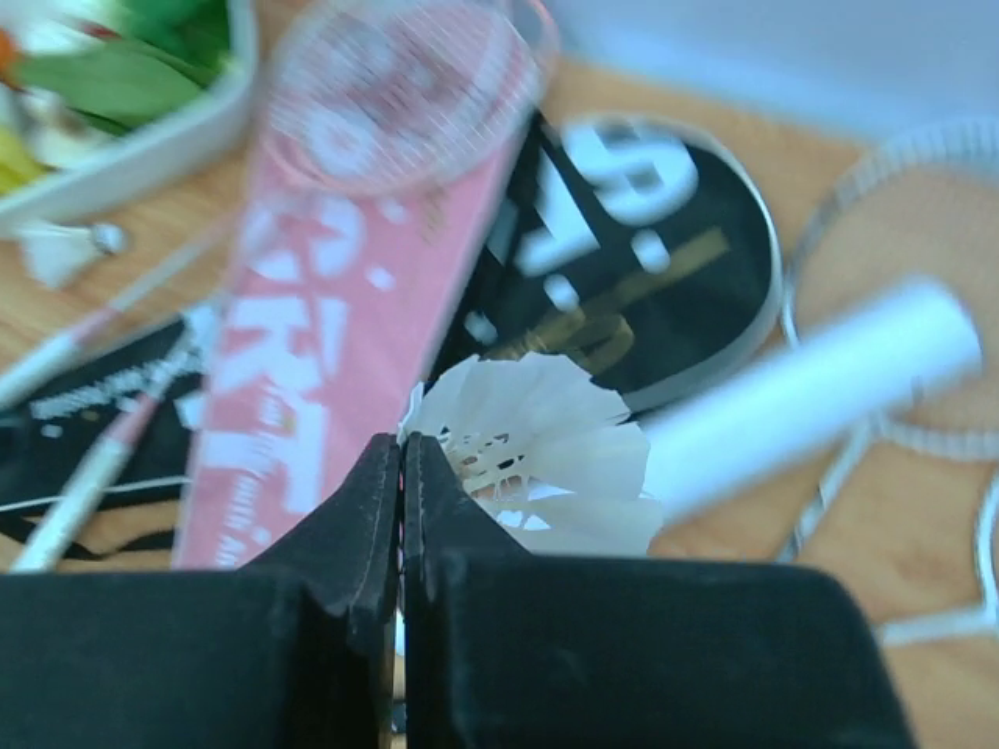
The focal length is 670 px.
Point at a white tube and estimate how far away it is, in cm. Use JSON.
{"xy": [893, 351], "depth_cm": 38.8}
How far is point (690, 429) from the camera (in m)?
0.41
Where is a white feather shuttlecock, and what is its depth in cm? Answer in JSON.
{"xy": [543, 448], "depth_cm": 15.2}
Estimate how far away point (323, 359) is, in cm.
52.5
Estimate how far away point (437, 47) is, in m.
0.58
